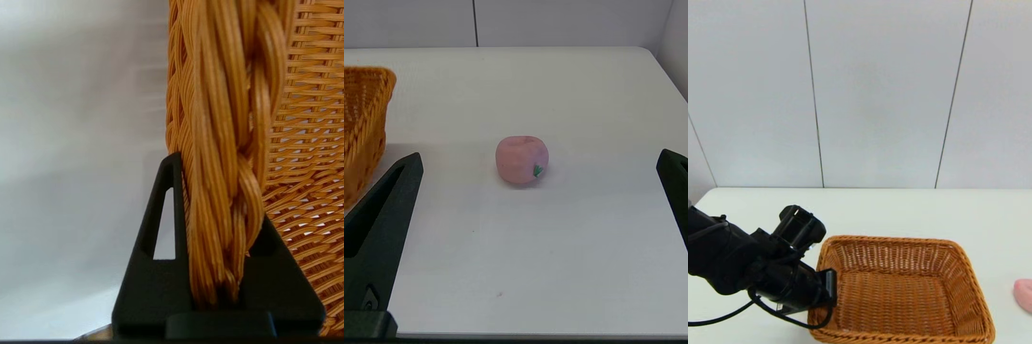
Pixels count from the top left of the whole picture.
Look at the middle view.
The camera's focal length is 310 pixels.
I want to know how far the peach located at (521,159) is from the camera. (Unit: cm) Round it. Leave out the unit.
36
depth of the basket located at (366,129)
(Unit: cm) Round it. Leave out the unit.
33
depth check: the spot at (583,310) beyond the spot at (493,33)?
no
The spot at (424,245) is less than 18 centimeters from camera, true?
no
Depth to the spot at (472,89), please. (Unit: cm) Round it. Leave out the unit.
56
Estimate depth: the spot at (458,85). (Unit: cm) Round it. Leave out the unit.
57
closer to camera: the spot at (682,220) or the spot at (645,72)?
spot at (682,220)
Let me check the distance from the basket located at (366,129) to the peach located at (521,159). (Unit: cm) Round it. Leave out the unit.
17
